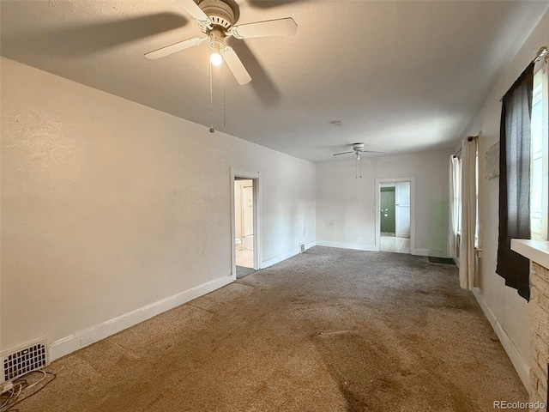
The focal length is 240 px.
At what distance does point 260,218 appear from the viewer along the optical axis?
4641 mm

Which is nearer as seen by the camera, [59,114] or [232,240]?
[59,114]

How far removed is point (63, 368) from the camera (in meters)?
1.93

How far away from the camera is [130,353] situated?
2115 millimetres

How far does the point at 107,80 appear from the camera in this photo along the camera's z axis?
2.15 m

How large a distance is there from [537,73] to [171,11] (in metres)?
2.38

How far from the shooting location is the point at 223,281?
3736mm

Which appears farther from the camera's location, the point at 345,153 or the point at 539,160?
the point at 345,153

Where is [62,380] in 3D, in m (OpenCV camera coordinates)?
(-1.61, 1.33, 1.80)

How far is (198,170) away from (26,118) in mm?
1718

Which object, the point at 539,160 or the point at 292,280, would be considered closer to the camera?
the point at 539,160

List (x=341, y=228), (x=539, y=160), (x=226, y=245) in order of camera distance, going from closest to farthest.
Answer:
(x=539, y=160) < (x=226, y=245) < (x=341, y=228)

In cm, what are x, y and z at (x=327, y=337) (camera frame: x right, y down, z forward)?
(51, 128, 230)

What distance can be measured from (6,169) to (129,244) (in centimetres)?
113

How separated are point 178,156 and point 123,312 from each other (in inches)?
74.3

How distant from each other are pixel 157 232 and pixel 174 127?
1.34m

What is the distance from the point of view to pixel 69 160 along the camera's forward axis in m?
2.13

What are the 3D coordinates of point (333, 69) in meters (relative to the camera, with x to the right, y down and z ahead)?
(0.49, -1.14, 1.98)

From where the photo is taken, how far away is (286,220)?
553 cm

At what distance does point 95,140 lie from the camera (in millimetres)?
2301

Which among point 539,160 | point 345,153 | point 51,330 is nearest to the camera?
point 539,160

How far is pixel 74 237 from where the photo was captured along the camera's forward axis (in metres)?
2.16

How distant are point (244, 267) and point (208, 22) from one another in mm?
4192
